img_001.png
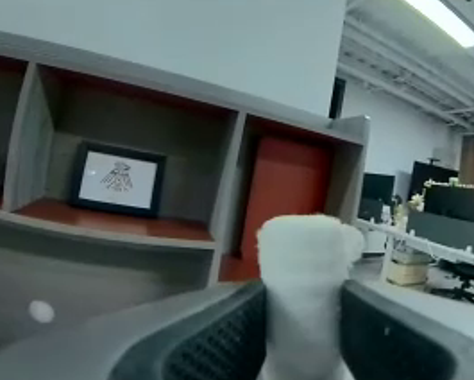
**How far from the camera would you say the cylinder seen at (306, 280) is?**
Measured from the camera, the cylinder seen at (306, 280) is 0.10 metres away.

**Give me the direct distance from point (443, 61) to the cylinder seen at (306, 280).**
The real-world distance between point (443, 61) and the cylinder seen at (306, 280) is approximately 3.78 metres.

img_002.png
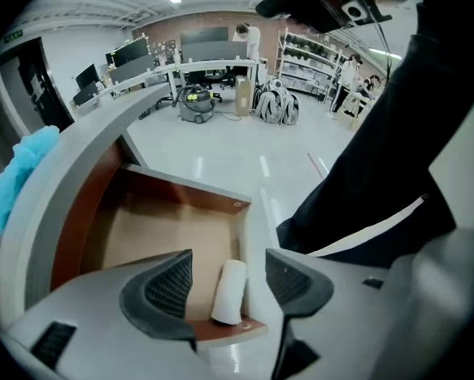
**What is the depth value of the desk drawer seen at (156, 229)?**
The picture puts the desk drawer seen at (156, 229) at a depth of 0.16 metres.

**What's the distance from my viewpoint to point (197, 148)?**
The estimated depth of point (197, 148) from the camera is 1.20 metres.

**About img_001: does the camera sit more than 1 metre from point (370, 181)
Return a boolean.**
True

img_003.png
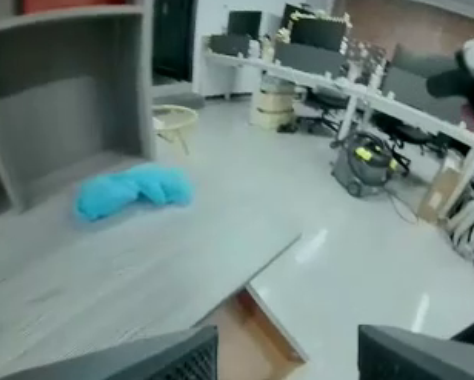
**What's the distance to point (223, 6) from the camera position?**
Point (223, 6) appears at a camera distance of 3.05 metres.

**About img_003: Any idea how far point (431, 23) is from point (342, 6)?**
Point (431, 23) and point (342, 6) sit about 1.74 metres from each other.

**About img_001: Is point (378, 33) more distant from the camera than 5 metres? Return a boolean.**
False

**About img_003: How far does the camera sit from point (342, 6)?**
In camera coordinates, point (342, 6) has a depth of 3.71 metres.

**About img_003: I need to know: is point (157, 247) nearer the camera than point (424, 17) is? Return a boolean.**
True

